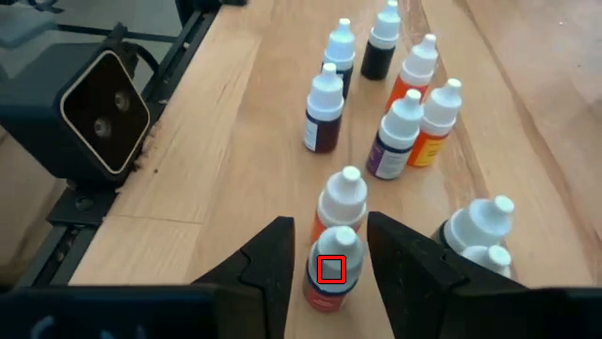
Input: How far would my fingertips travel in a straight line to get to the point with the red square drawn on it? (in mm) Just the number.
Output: 19
